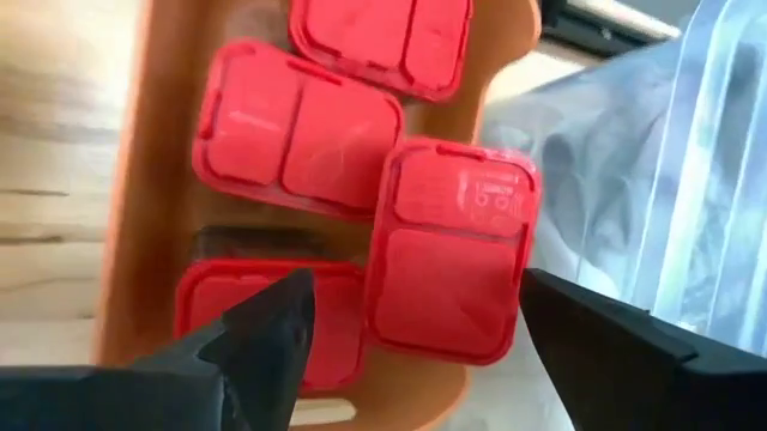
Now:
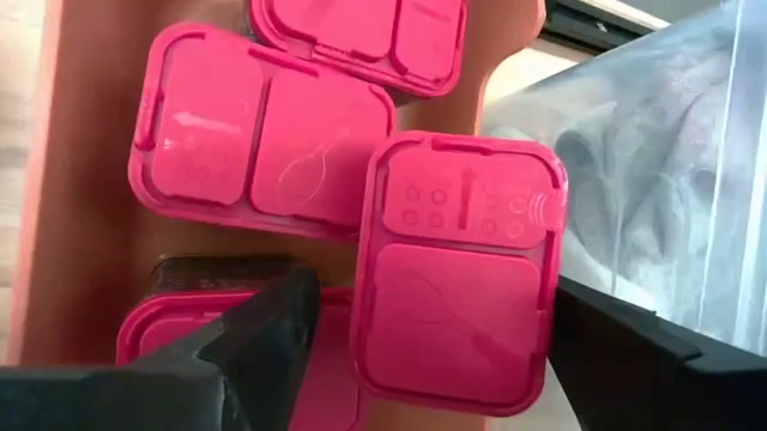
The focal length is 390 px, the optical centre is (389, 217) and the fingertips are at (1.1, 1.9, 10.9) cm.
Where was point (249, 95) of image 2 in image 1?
[286, 98]
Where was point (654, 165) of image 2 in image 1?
[623, 170]
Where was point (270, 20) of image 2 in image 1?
[304, 37]
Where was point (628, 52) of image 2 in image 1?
[615, 65]
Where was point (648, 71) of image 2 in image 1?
[627, 85]
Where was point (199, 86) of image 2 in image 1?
[248, 91]
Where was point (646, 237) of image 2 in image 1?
[612, 231]
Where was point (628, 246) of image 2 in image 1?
[597, 237]
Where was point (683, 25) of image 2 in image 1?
[658, 48]
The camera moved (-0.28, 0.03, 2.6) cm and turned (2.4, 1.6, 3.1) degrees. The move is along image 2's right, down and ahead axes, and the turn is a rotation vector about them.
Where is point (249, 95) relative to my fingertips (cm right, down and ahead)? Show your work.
In image 1: (286, 98)
Lens distortion: small
Without the rotation = (286, 98) rotated by (-2.4, -1.6, -3.1) degrees = (270, 121)
Parallax in y = 121 − 95 = 26 px
Pixels from centre = 121 − 217 = -96 px
Depth = (focal length × move down − pixels from centre × move ahead) ÷ parallax = (390 × 0.03 − (-96) × 2.6) ÷ 26 = (11.7 − (-249.6)) ÷ 26 = 261.3 ÷ 26 = 10.1 cm
Right of the camera = (x − centre x) × depth ÷ focal length = (249 − 389) × 10.1 ÷ 390 = -3.6 cm
Down from the camera = (y − centre y) × depth ÷ focal length = (95 − 217) × 10.1 ÷ 390 = -3.2 cm
From the fingertips = (right, down, depth) − fingertips = (-3.6, -3.2, 10.1) − (1.1, 1.9, 10.9) = (-4.7, -5.1, -0.8) cm
Would the fingertips close on that exact spot? no
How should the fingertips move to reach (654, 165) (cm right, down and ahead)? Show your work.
In image 1: (623, 170)
Lens distortion: small
Without the rotation = (623, 170) rotated by (-2.4, -1.6, -3.1) degrees = (605, 175)
Parallax in x = 605 − 654 = -49 px
Pixels from centre = 605 − 389 = 216 px
Depth = (focal length × move right − pixels from centre × move ahead) ÷ parallax = (390 × (-0.28) − 216 × 2.6) ÷ (-49) = (-109.2 − 561.6) ÷ (-49) = -670.8 ÷ (-49) = 13.7 cm
Right of the camera = (x − centre x) × depth ÷ focal length = (654 − 389) × 13.7 ÷ 390 = 9.3 cm
Down from the camera = (y − centre y) × depth ÷ focal length = (165 − 217) × 13.7 ÷ 390 = -1.8 cm
From the fingertips = (right, down, depth) − fingertips = (9.3, -1.8, 13.7) − (1.1, 1.9, 10.9) = (8.2, -3.7, 2.8) cm
Would the fingertips close on that exact spot? no
